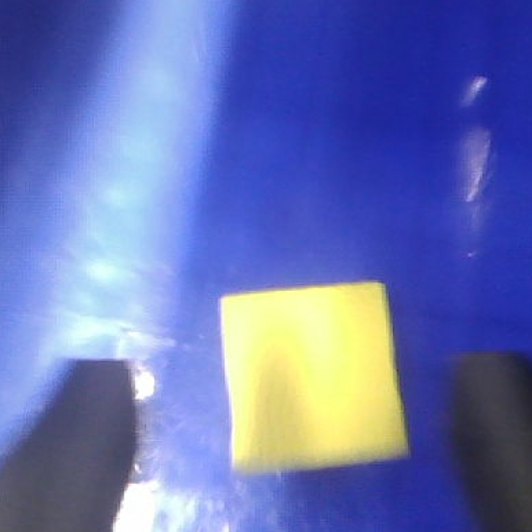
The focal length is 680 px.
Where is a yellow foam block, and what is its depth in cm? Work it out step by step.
Pixel: (306, 350)
Edge pixels: (305, 288), (321, 466)
Apparent size = sqrt((321 - 305)^2 + (466 - 288)^2) = 179 px
Actual size: about 6.1 cm
Depth = focal length * actual size / apparent size = 680 * 6.1 / 179 = 23.2 cm
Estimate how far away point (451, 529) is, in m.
0.24
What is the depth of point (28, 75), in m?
0.34
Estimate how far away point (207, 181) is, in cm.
32.9
